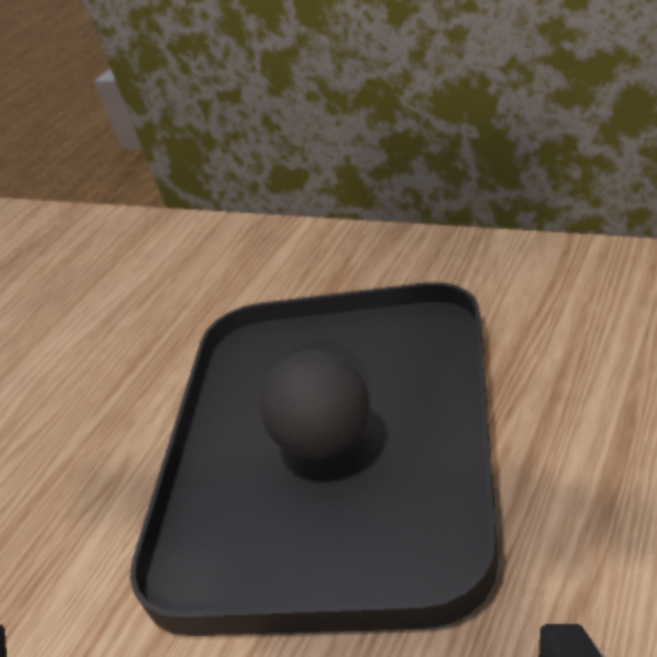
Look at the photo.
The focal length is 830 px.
Measured in 3D, the distance from the spot at pixel <245, 28> to the spot at pixel <385, 98> is 170 millimetres.
A straight line from the tray at <345, 511> to the spot at pixel <325, 95> would be 624 millimetres long.
For the spot at pixel <325, 95> versus the tray at <345, 511>, the deeper object is the spot at pixel <325, 95>.
The spot at pixel <245, 28> has a depth from the camera of 914 millimetres.
The camera depth at the spot at pixel <385, 98> is 895 millimetres.
